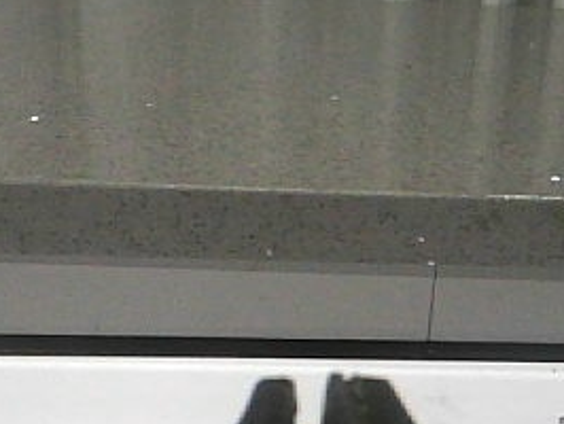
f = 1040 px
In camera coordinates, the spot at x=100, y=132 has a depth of 60.4 cm.
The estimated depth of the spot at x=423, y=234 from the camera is 53.2 cm.
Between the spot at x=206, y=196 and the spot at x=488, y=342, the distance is 17.7 cm.
